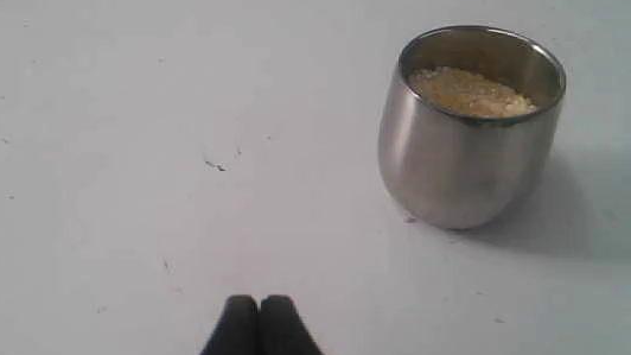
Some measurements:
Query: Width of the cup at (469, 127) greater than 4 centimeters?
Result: yes
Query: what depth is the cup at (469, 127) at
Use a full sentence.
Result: From where the picture was taken, the cup at (469, 127) is about 22.2 centimeters away.
